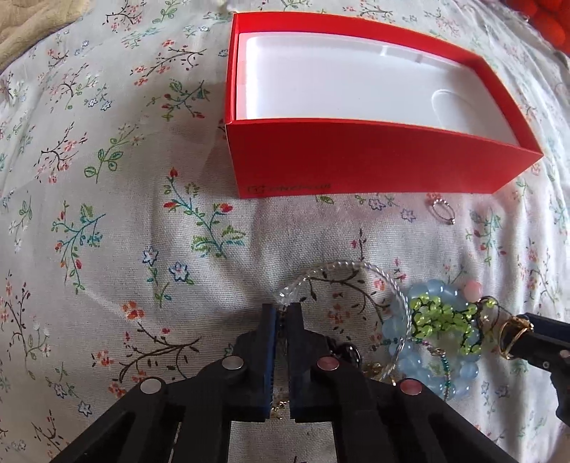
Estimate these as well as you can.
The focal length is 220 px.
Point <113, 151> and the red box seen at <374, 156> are 14.3 centimetres apart.
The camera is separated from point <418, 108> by 11.9 centimetres.
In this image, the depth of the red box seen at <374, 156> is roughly 10.1 centimetres.
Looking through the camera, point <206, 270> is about 11.4 centimetres away.
